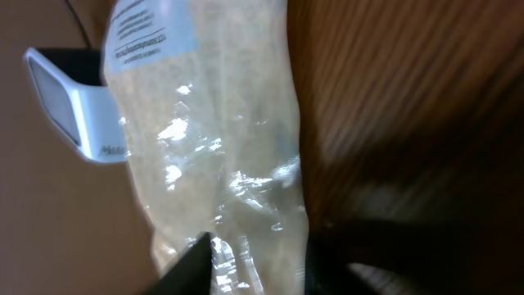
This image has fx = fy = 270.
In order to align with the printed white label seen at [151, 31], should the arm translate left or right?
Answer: left
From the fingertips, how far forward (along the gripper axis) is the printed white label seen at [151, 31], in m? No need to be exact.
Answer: 0.06
